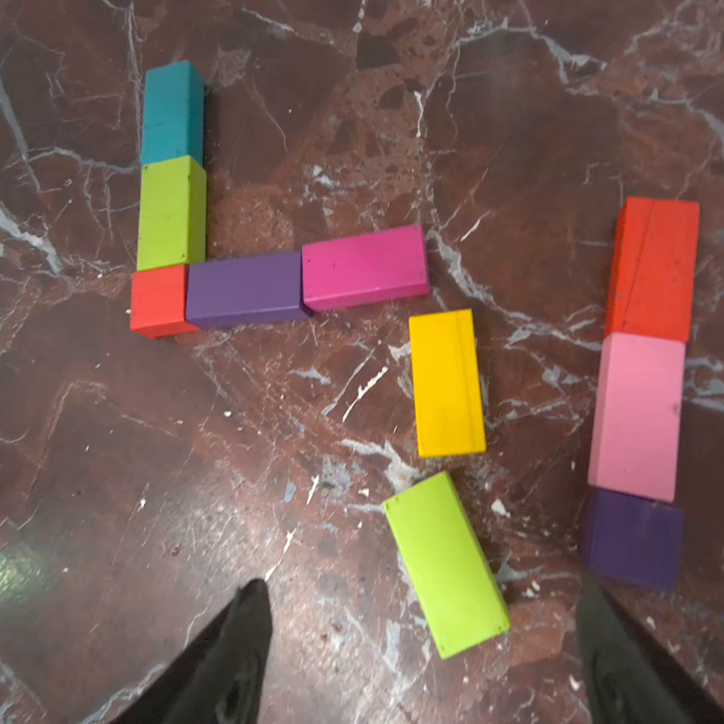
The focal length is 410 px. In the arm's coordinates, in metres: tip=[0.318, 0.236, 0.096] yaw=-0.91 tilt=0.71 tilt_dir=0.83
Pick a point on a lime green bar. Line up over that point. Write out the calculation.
Lime green bar: at (452, 577)
Going straight down, the gripper lands at: (449, 542)
Offset right in the picture ≈ 0.001 m
Offset up in the picture ≈ -0.012 m
Picture right, in the arm's axes = (cos(yaw), sin(yaw)) = (cos(-0.91), sin(-0.91)) = (0.614, -0.790)
Picture up, in the arm's axes = (-sin(yaw), cos(yaw)) = (0.790, 0.614)
Move = offset right × picture right + offset up × picture up = 0.001 × (0.614, -0.790) + (-0.012) × (0.790, 0.614) = (-0.009, -0.008) m
Target = tip + move = (0.318, 0.236) + (-0.009, -0.008) = (0.309, 0.228) m
Distance to move = √((-0.009)² + (-0.008)²) = 0.012 m
Lined up before moving (within 0.02 m)? 0.012 < 0.02, so yes
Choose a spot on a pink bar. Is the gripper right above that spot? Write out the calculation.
Pink bar: at (371, 267)
Going straight down, the gripper lands at: (449, 542)
Offset right in the picture ≈ -0.036 m
Offset up in the picture ≈ 0.114 m
Picture right, in the arm's axes = (cos(yaw), sin(yaw)) = (cos(-0.91), sin(-0.91)) = (0.614, -0.790)
Picture up, in the arm's axes = (-sin(yaw), cos(yaw)) = (0.790, 0.614)
Move = offset right × picture right + offset up × picture up = -0.036 × (0.614, -0.790) + 0.114 × (0.790, 0.614) = (0.068, 0.098) m
Target = tip + move = (0.318, 0.236) + (0.068, 0.098) = (0.386, 0.334) m
Distance to move = √(0.068² + 0.098²) = 0.119 m
Lined up (within 0.02 m)? 0.119 ≥ 0.02, so no
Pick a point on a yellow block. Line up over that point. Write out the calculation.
Yellow block: at (447, 393)
Going straight down, the gripper lands at: (449, 542)
Offset right in the picture ≈ 0.000 m
Offset up in the picture ≈ 0.057 m
Picture right, in the arm's axes = (cos(yaw), sin(yaw)) = (cos(-0.91), sin(-0.91)) = (0.614, -0.790)
Picture up, in the arm's axes = (-sin(yaw), cos(yaw)) = (0.790, 0.614)
Move = offset right × picture right + offset up × picture up = 0.000 × (0.614, -0.790) + 0.057 × (0.790, 0.614) = (0.045, 0.035) m
Target = tip + move = (0.318, 0.236) + (0.045, 0.035) = (0.363, 0.271) m
Distance to move = √(0.045² + 0.035²) = 0.057 m
Lined up before moving (within 0.02 m)? 0.057 ≥ 0.02, so no
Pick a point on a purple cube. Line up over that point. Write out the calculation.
Purple cube: at (247, 290)
Going straight down, the gripper lands at: (449, 542)
Offset right in the picture ≈ -0.098 m
Offset up in the picture ≈ 0.107 m
Picture right, in the arm's axes = (cos(yaw), sin(yaw)) = (cos(-0.91), sin(-0.91)) = (0.614, -0.790)
Picture up, in the arm's axes = (-sin(yaw), cos(yaw)) = (0.790, 0.614)
Move = offset right × picture right + offset up × picture up = -0.098 × (0.614, -0.790) + 0.107 × (0.790, 0.614) = (0.024, 0.143) m
Target = tip + move = (0.318, 0.236) + (0.024, 0.143) = (0.342, 0.379) m
Distance to move = √(0.024² + 0.143²) = 0.145 m
Lined up before moving (within 0.02 m)? 0.145 ≥ 0.02, so no
